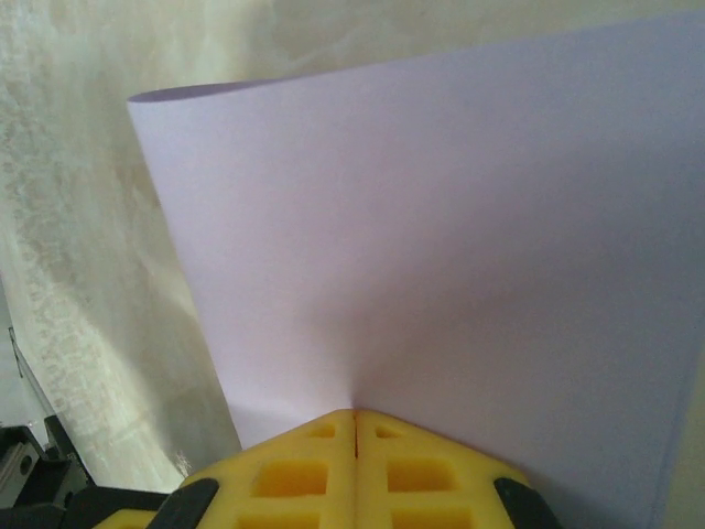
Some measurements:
Q: How far is pixel x=87, y=292 away from pixel x=411, y=240, in mm? Roughly is fine. Don't use digits.
A: Two hundred thirty-four millimetres.
Q: What distance separates pixel x=400, y=411 from the camera, in mm? Roughly is fine. Don't use digits.
A: Eighty-three millimetres.
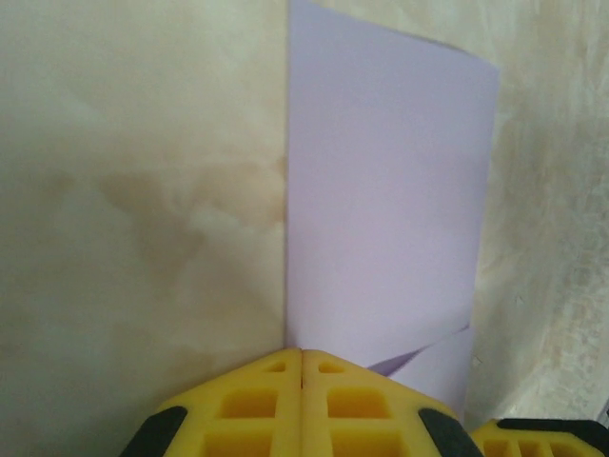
Q: How far is pixel x=157, y=224 away from pixel x=362, y=49, in mm? Roughly is fine. Don't use digits.
A: Sixty-eight millimetres.
Q: What distance separates pixel x=411, y=223 from the camera, in mm? Roughly is fine. Don't use digits.
A: One hundred twenty-three millimetres.
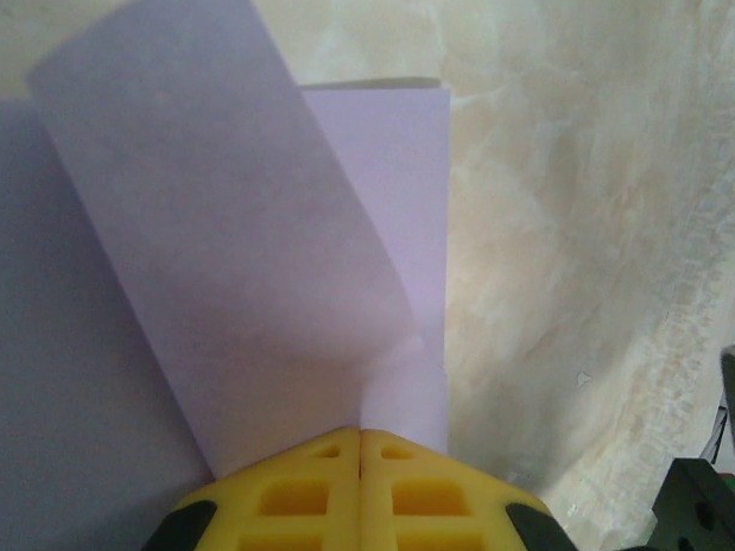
Q: How far is pixel x=293, y=211 away from pixel x=612, y=249, in mm? Roughly is fine. Don't use digits.
A: One hundred forty-six millimetres.
Q: What distance separates pixel x=226, y=56 from the camera, in mm? Roughly is fine. Don't use digits.
A: Sixty millimetres.
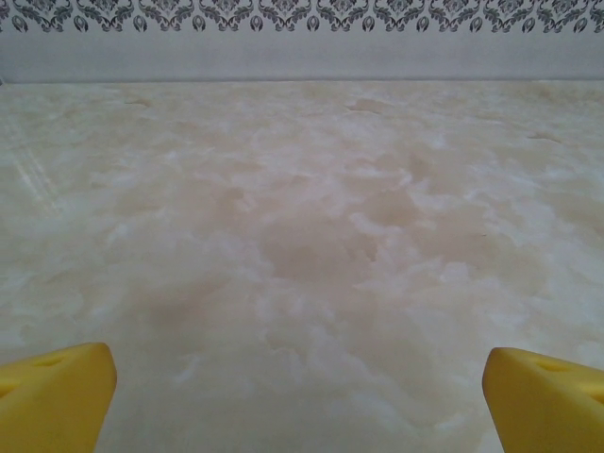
Q: How far is pixel x=289, y=190 away from pixel x=200, y=141, in mm? Roughly is fine. Don't use digits.
A: Ninety-six millimetres.
Q: What distance separates pixel x=530, y=222 from the camera, in mm? Roughly is fine. Don't use digits.
A: Two hundred forty-five millimetres.
